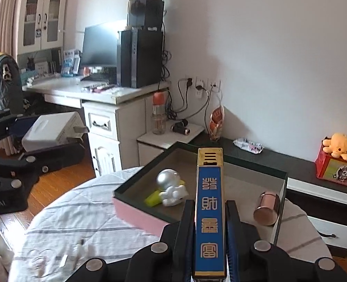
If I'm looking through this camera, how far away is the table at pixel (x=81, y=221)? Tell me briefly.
357 millimetres, roughly.
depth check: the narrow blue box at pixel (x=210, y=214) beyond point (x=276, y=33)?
no
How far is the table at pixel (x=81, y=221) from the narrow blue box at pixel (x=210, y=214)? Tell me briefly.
~347 millimetres
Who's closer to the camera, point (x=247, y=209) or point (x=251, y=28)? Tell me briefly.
Point (x=247, y=209), it seems.
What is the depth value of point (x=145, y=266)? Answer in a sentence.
Its depth is about 62 millimetres.
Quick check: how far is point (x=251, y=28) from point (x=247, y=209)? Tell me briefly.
About 1142 millimetres apart.
